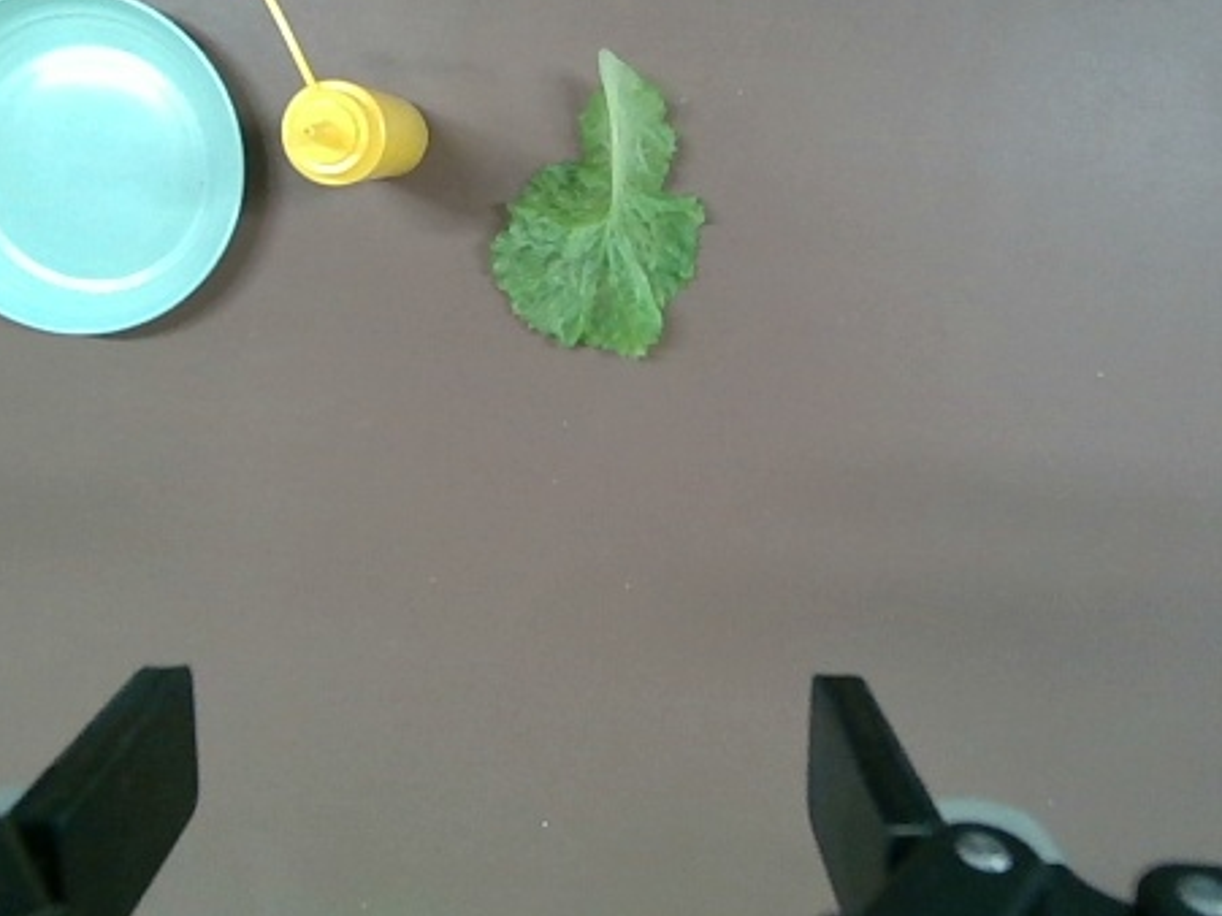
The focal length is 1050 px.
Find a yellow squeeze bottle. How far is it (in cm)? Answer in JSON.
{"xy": [348, 134], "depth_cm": 46.6}
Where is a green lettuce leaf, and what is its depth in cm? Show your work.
Pixel: (594, 245)
Edges: (548, 334), (671, 127)
Size in the image = sqrt((671 - 548)^2 + (334 - 127)^2) = 241 px
True size ≈ 14.0 cm
Depth = focal length * true size / size in the image = 1050 * 14.0 / 241 = 61.0 cm
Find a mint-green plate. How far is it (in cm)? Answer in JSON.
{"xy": [71, 142], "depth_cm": 61.0}
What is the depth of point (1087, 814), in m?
0.672
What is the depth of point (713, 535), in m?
0.648
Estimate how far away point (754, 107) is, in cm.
61.2
